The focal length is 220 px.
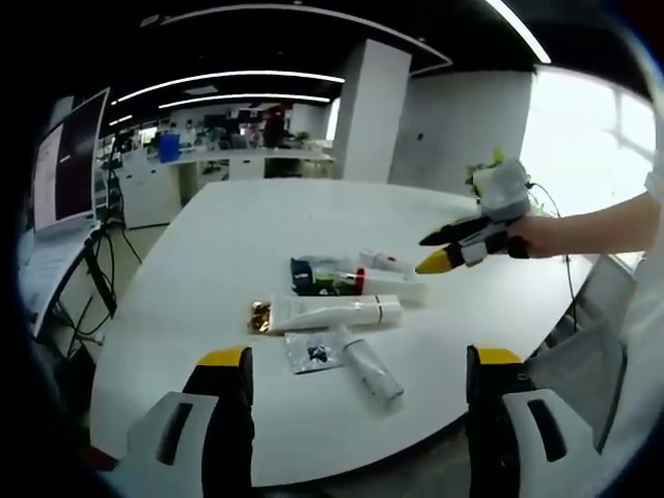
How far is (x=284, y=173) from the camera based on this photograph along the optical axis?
10.038 ft

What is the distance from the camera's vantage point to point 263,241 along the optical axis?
1.548 ft

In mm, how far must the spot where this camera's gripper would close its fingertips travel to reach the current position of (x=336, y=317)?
170

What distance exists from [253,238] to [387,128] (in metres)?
2.740

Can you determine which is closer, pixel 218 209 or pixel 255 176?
pixel 218 209

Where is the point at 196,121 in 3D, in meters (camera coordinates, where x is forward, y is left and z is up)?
(3.546, 3.810, 3.254)

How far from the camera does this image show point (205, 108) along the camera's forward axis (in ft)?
11.637

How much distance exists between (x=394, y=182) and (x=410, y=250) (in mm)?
3282

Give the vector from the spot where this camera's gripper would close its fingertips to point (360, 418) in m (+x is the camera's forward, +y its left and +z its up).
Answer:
(0.060, -0.010, -0.120)

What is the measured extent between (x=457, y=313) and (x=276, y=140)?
13.460 feet

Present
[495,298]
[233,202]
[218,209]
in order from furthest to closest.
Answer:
[233,202]
[218,209]
[495,298]

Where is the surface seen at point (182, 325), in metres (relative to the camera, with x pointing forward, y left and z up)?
(0.232, 0.246, -0.100)

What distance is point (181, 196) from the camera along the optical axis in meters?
2.001

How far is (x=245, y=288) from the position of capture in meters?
0.330

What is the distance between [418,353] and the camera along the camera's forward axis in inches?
10.71

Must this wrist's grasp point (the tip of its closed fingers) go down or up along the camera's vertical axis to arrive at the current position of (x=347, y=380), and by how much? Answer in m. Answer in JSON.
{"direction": "down", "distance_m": 0.094}

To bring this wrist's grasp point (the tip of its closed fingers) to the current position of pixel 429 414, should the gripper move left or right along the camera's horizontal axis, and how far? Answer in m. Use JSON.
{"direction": "right", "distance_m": 0.088}

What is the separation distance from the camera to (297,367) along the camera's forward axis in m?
0.229

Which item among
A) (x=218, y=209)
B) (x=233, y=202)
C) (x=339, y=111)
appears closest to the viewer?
(x=218, y=209)

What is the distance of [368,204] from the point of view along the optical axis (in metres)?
0.834

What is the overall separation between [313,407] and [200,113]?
617.3 centimetres

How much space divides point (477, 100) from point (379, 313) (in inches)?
119.48

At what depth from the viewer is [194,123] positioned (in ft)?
11.633

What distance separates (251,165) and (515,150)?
9.410 feet

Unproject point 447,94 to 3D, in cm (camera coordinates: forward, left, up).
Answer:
(228.2, -133.8, 228.4)

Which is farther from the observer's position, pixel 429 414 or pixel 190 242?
pixel 190 242
